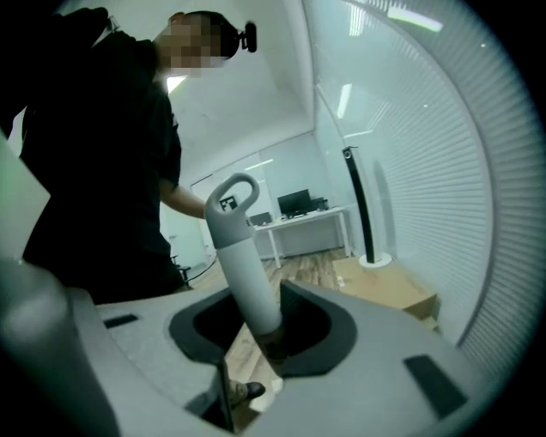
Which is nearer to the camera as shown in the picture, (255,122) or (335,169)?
(335,169)

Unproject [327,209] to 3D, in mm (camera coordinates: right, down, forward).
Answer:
(924, -146, 2105)

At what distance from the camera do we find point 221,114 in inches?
94.26

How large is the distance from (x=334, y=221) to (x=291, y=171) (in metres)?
1.22

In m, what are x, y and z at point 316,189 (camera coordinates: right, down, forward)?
(0.784, -0.528, 2.255)

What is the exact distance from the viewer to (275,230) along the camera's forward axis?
2498 mm

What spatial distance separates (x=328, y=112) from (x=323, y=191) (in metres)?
1.30

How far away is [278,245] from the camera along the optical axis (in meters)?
2.52

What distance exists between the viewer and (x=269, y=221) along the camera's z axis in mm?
2496

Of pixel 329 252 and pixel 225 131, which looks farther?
pixel 225 131

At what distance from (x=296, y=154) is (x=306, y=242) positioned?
1678mm

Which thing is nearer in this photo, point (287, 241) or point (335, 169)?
point (335, 169)

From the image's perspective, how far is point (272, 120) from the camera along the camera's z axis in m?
2.32

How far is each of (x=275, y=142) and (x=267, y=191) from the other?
97.9 cm

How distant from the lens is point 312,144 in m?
2.18

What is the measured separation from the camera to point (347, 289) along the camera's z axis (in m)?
0.63

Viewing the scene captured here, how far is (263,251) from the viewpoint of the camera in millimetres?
2641
